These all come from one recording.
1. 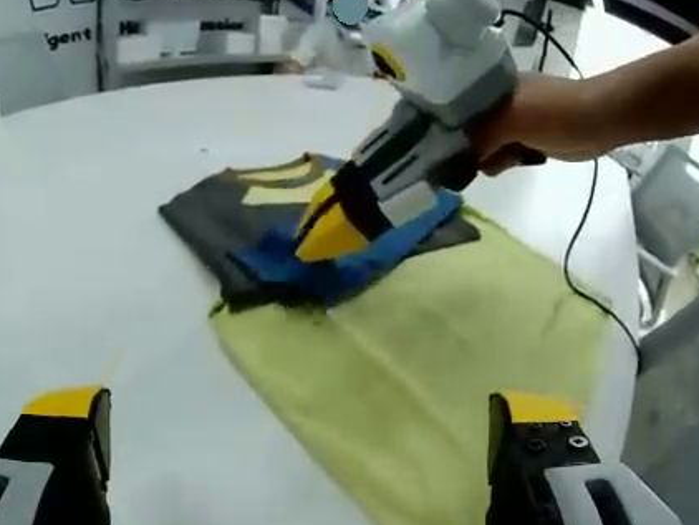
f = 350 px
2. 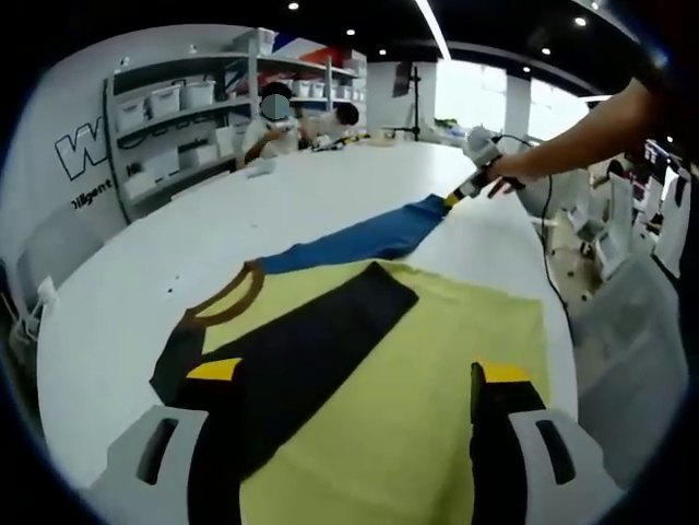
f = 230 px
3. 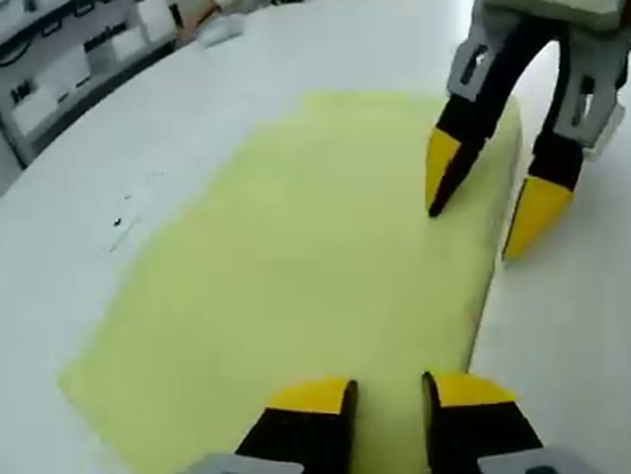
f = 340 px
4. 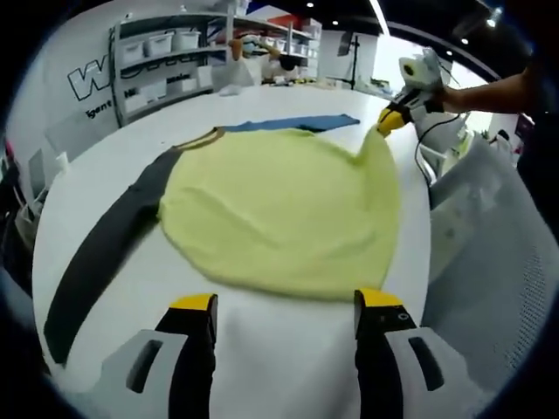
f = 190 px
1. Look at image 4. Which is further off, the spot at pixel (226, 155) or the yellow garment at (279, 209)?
spot at pixel (226, 155)
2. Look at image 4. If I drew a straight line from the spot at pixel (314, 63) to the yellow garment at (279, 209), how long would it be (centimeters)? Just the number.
513.0
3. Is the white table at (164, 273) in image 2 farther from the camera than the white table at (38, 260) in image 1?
Yes
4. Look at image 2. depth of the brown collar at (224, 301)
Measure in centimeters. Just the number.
27.5
